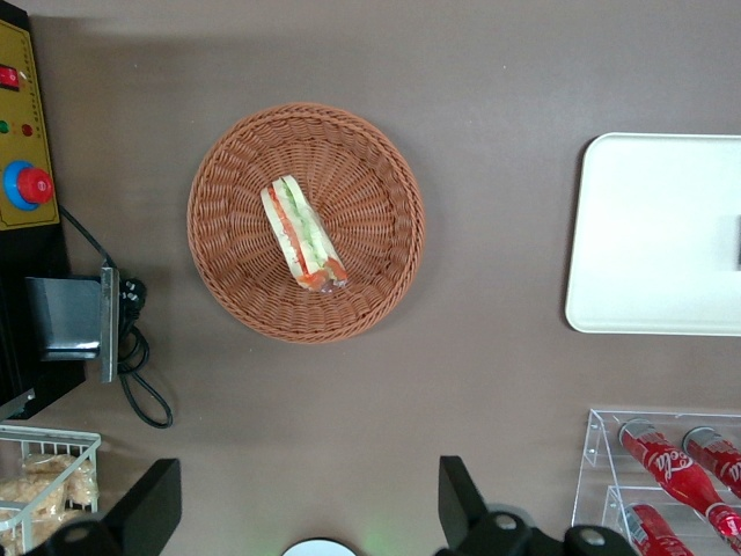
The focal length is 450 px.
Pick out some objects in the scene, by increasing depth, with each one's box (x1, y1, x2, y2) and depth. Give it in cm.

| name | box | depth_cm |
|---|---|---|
| wrapped sandwich | [261, 175, 347, 292] | 49.0 |
| red soda bottle | [618, 419, 741, 536] | 54.8 |
| metal bracket | [25, 265, 120, 382] | 57.8 |
| round wicker basket | [188, 103, 425, 343] | 57.8 |
| white tray | [566, 133, 741, 336] | 60.0 |
| red soda bottle | [682, 426, 741, 498] | 61.5 |
| packaged bread | [0, 474, 66, 520] | 63.1 |
| packaged bread | [23, 454, 98, 506] | 65.8 |
| clear plastic bin | [572, 409, 741, 556] | 68.5 |
| clear plastic bin | [0, 425, 101, 553] | 69.0 |

